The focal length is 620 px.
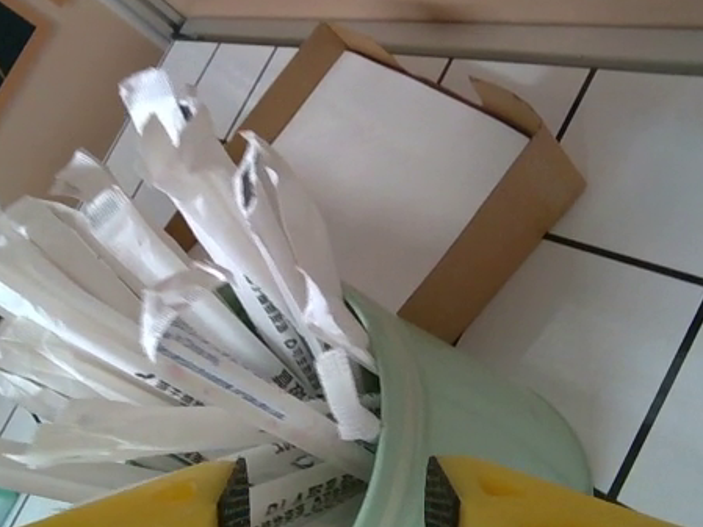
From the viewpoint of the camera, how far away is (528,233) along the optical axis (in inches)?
12.09

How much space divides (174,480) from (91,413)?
106mm

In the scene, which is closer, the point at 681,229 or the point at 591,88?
the point at 681,229

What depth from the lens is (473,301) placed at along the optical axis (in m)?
0.312

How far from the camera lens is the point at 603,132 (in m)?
0.323

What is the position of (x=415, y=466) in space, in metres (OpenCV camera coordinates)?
(0.016, 0.050, 0.154)

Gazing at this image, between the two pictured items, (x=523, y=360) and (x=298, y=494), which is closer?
(x=298, y=494)

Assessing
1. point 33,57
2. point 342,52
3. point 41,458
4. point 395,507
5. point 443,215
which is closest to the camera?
point 395,507

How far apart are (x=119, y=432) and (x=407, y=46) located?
1.201 ft

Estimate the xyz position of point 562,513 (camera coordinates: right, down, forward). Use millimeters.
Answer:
(24, 29, 72)

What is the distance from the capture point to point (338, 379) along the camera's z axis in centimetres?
14.0

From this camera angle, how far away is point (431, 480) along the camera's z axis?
89 millimetres

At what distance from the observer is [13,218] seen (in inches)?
6.70

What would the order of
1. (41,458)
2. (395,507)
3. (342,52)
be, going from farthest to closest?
1. (342,52)
2. (41,458)
3. (395,507)

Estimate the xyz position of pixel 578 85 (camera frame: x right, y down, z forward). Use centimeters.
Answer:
(12.4, -9.8, 34.3)

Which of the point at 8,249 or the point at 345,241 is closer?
the point at 8,249

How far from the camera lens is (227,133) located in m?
0.542

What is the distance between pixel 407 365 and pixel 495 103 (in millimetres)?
198

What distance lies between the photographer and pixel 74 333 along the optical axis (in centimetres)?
17.5

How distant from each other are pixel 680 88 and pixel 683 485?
0.610ft

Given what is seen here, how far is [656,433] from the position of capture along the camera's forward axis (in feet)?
0.836

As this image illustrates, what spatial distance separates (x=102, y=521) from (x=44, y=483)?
12.7 cm

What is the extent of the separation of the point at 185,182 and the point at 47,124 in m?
0.651
